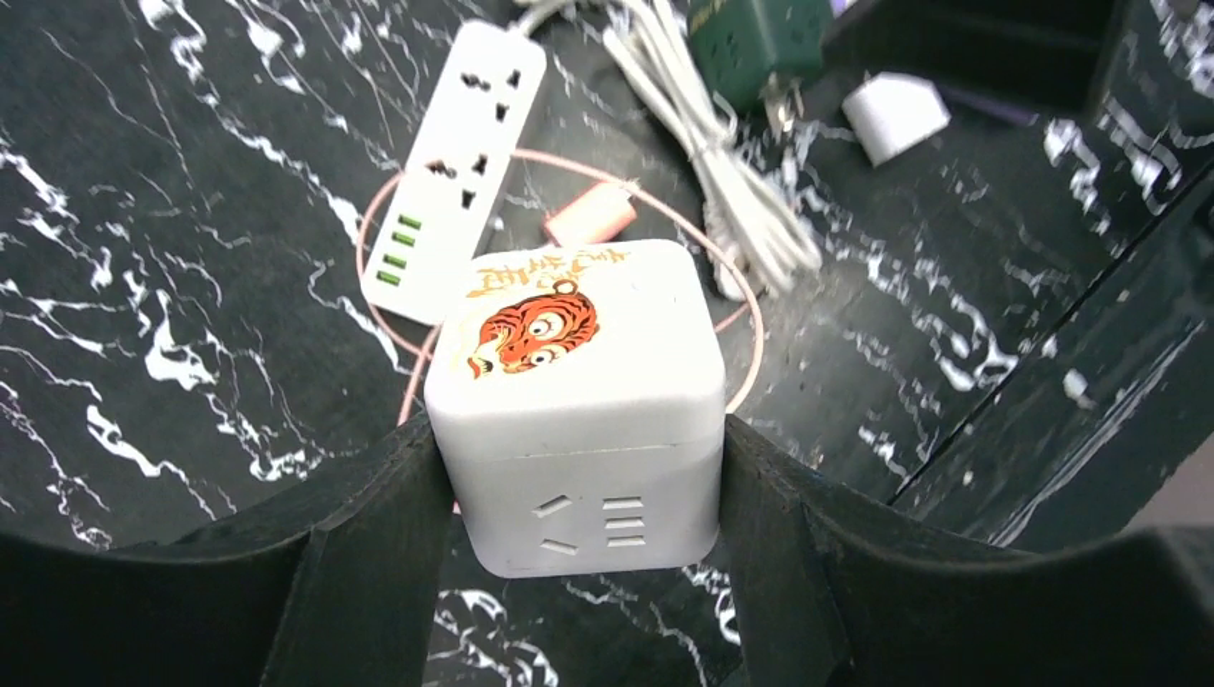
Determine the physical width of the white cube adapter at pixel (574, 382). Answer: 5.2 centimeters
Find the distance between the white cube adapter at pixel (574, 382) and the camera. Answer: 10.8 centimeters
Along the viewing direction, how far away is the white power strip at pixel (431, 236)? Answer: 32.2 centimeters
